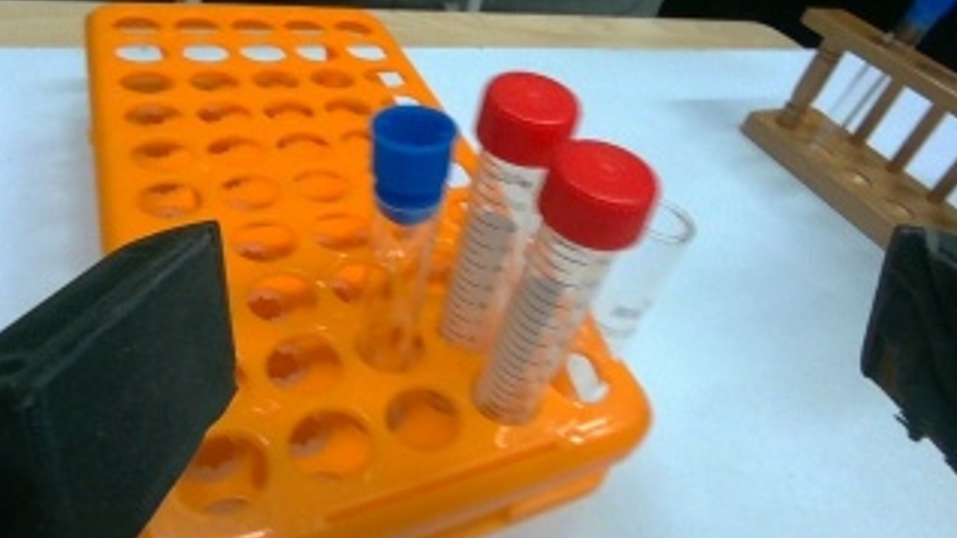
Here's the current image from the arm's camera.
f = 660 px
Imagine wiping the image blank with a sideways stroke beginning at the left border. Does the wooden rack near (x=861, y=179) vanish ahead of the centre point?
no
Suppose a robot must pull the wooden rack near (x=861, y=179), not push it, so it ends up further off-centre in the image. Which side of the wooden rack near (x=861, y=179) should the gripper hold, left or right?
right
